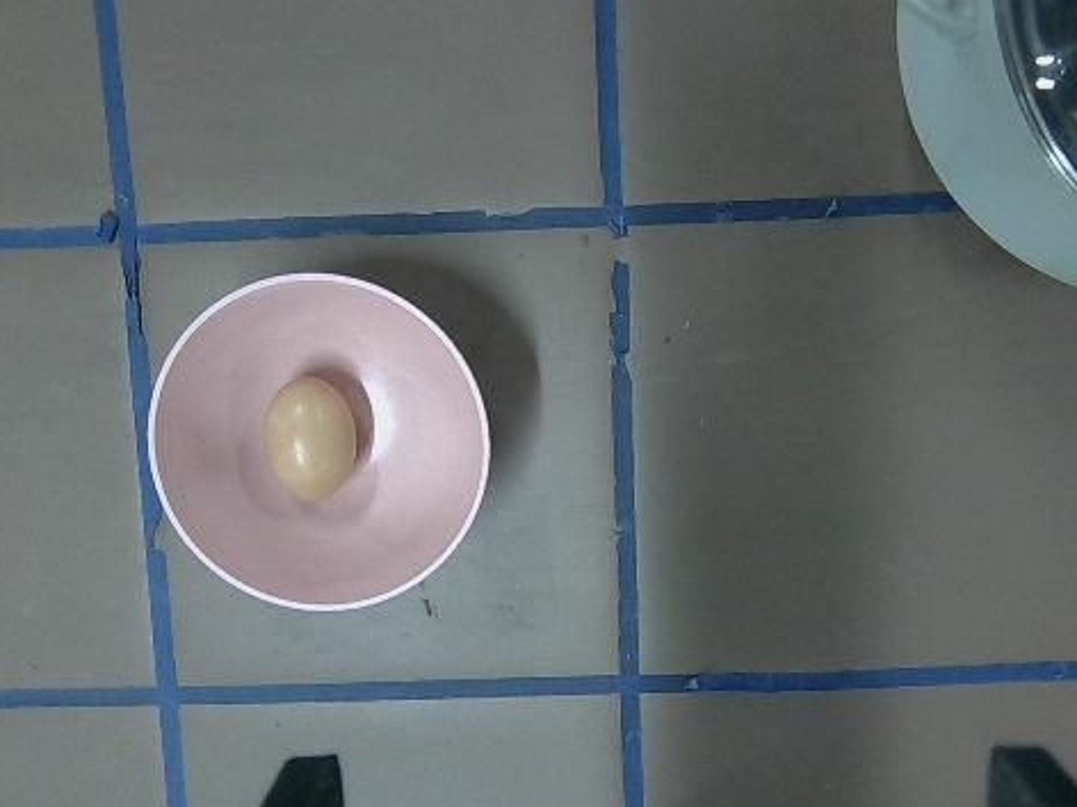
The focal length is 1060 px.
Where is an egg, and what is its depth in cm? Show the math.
Position in the image: (309, 420)
Endpoints: (311, 377), (311, 500)
Size in the image = 500 - 377 = 123 px
Real size: about 5.7 cm
Depth = focal length * real size / size in the image = 1060 * 5.7 / 123 = 49.1 cm
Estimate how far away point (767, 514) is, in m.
0.52
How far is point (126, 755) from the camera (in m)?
0.55
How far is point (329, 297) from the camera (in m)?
0.47
